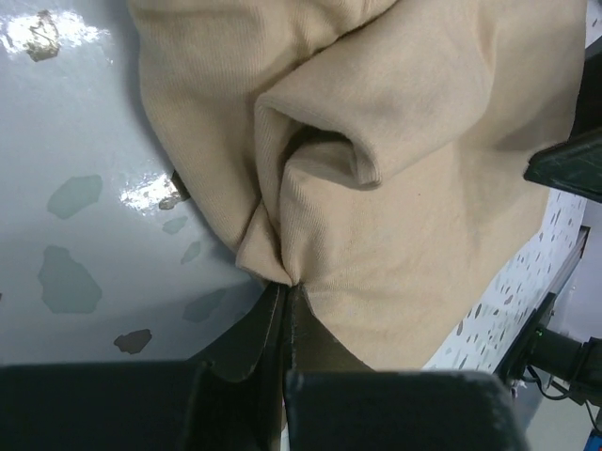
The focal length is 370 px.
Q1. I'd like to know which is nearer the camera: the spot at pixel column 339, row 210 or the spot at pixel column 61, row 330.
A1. spot at pixel column 61, row 330

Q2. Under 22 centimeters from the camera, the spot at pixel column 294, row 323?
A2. yes

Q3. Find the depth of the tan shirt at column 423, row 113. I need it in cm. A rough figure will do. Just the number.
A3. 12

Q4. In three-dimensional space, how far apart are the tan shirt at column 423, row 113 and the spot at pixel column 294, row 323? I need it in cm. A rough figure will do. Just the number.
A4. 8

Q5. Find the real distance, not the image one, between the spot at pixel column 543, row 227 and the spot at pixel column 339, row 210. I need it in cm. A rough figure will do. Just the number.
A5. 44

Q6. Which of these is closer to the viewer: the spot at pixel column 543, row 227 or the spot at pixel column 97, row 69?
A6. spot at pixel column 97, row 69

